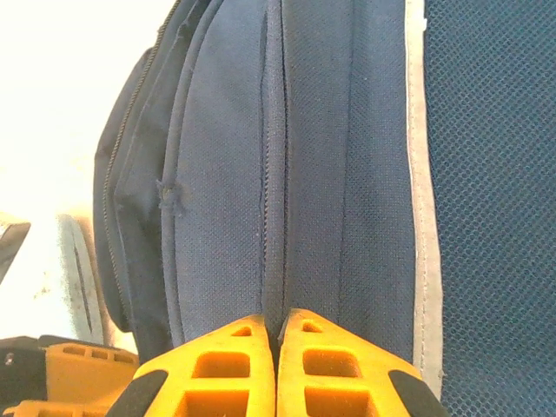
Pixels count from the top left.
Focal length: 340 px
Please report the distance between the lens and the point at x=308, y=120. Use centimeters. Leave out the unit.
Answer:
11.3
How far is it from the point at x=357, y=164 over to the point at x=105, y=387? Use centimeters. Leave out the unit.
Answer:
14.9
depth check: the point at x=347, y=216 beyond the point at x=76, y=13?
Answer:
nope
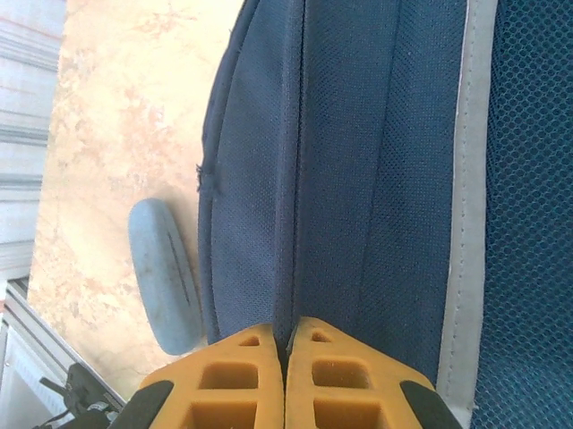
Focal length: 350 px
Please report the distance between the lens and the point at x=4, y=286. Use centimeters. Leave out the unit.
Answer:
55.1
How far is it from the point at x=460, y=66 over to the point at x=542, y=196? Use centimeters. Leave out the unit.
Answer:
5.3
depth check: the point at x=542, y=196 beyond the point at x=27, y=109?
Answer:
nope
